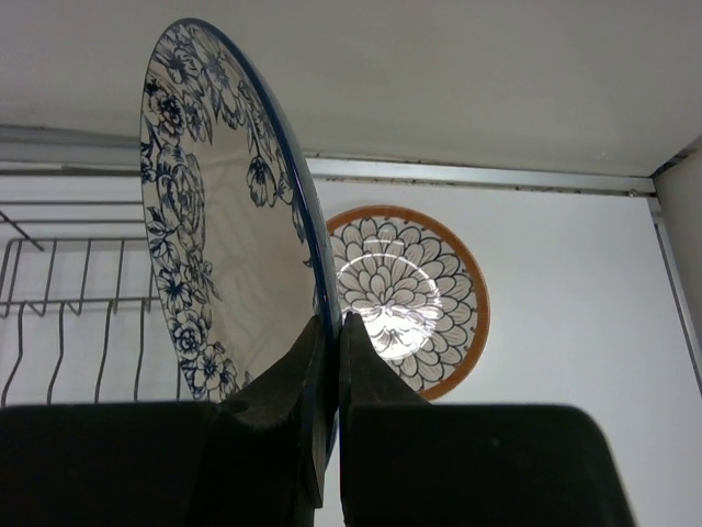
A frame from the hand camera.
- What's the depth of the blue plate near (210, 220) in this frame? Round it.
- 22 cm
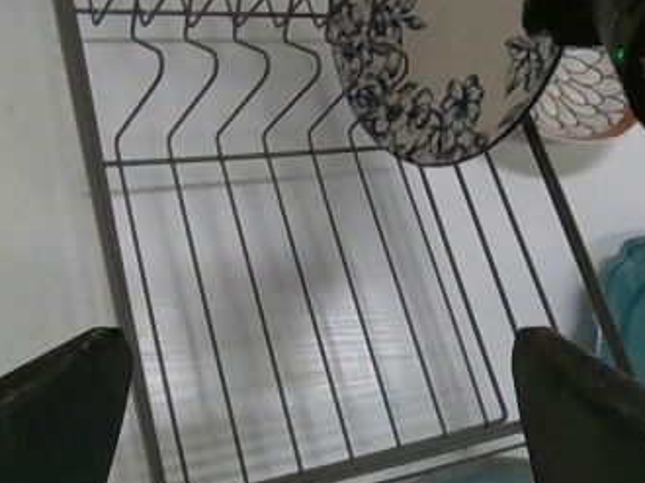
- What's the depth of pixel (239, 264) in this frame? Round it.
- 46 cm
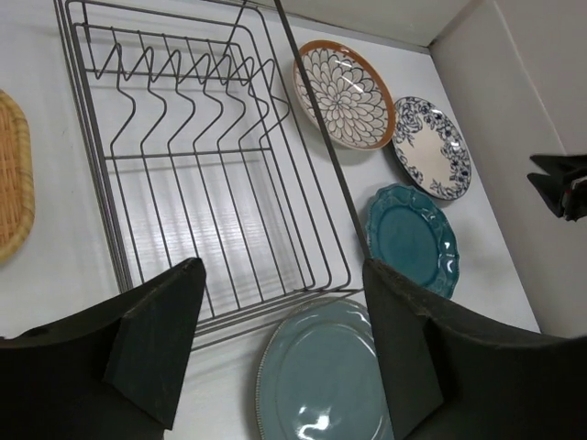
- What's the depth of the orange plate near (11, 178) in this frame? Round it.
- 32 cm
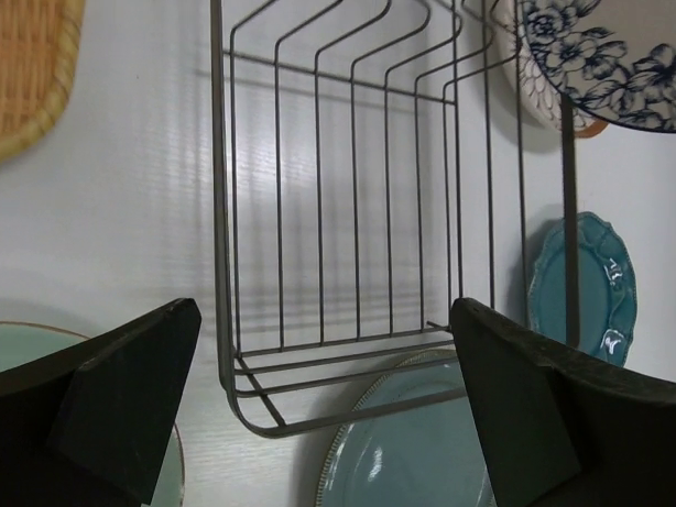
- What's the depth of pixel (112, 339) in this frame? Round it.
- 10 cm
